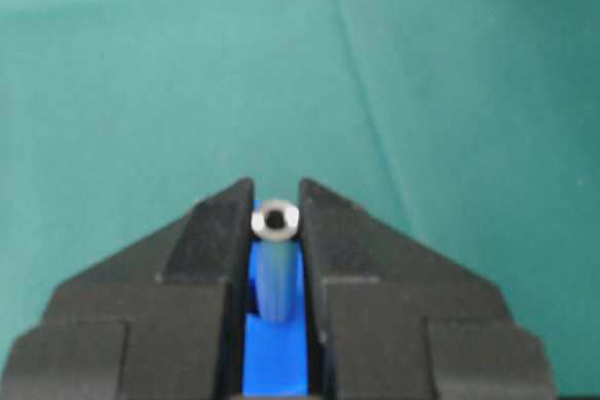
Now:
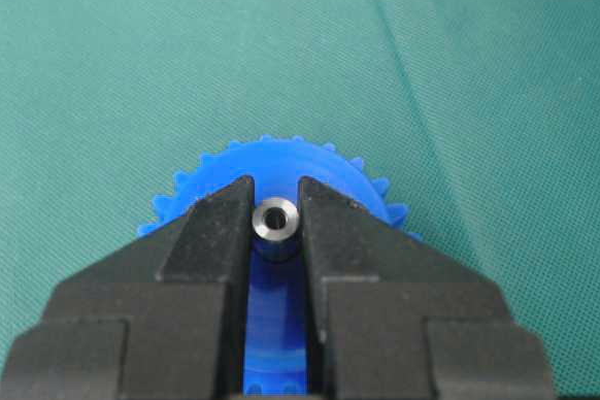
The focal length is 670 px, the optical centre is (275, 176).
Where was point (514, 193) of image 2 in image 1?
[469, 240]
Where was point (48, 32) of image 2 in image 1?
[65, 93]
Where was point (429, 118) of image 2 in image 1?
[397, 173]
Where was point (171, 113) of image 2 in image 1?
[173, 167]
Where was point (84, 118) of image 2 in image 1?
[96, 171]
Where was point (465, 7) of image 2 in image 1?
[431, 74]
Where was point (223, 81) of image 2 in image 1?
[218, 139]
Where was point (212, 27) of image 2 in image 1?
[209, 89]
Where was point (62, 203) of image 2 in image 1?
[77, 247]
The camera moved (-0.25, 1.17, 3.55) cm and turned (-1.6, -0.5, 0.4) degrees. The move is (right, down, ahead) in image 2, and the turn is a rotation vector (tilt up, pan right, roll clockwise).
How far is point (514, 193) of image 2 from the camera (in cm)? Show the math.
Match in image 1: (469, 240)
Lens distortion: small
Without the rotation = (469, 240) rotated by (1.6, 0.5, -0.4) degrees = (475, 220)
Disparity in x = 475 - 514 = -39 px
Pixels from centre = 475 - 275 = 200 px
Depth = (focal length * move right - pixels from centre * move ahead) / disparity = (670 * (-0.25) - 200 * 3.55) / (-39) = (-167.5 - 710) / (-39) = -877.5 / (-39) = 22.5 cm
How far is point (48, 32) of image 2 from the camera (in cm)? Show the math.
Match in image 1: (65, 93)
Lens distortion: small
Without the rotation = (65, 93) rotated by (1.6, 0.5, -0.4) degrees = (70, 76)
Disparity in y = 76 - 32 = 44 px
Pixels from centre = 76 - 176 = -100 px
Depth = (focal length * move down - pixels from centre * move ahead) / disparity = (670 * 1.17 - (-100) * 3.55) / 44 = (783.9 - (-355)) / 44 = 1138.9 / 44 = 25.9 cm
